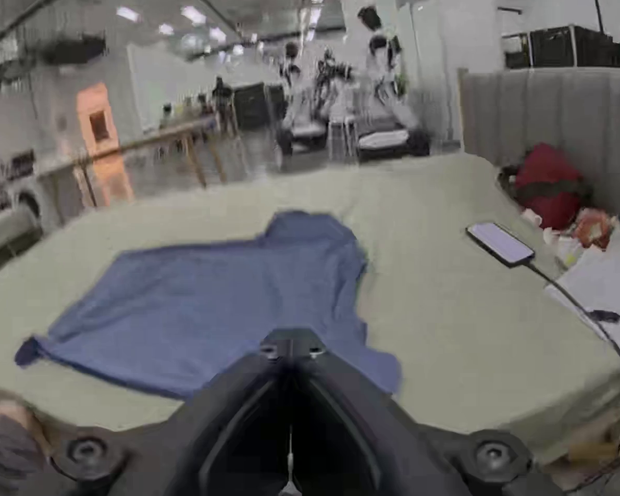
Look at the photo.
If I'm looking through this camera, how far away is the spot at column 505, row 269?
0.48 meters
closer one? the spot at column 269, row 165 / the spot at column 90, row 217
the spot at column 90, row 217
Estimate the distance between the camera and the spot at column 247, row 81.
7.30 meters
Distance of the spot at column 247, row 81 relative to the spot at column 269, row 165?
5.27 meters
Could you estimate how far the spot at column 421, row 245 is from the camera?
0.60 meters
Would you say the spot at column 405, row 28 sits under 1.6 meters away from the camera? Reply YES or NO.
NO
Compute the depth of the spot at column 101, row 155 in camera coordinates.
1.88 meters
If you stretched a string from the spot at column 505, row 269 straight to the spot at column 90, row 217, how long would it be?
1.67 meters
